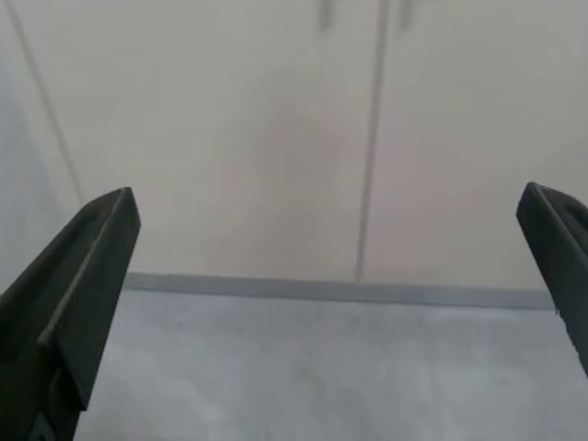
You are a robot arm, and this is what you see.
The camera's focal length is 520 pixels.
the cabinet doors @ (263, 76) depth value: 59.0 centimeters
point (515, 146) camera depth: 63.2 centimeters
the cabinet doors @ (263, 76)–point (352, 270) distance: 34.2 centimeters
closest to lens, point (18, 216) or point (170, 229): point (18, 216)
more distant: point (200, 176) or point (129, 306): point (129, 306)
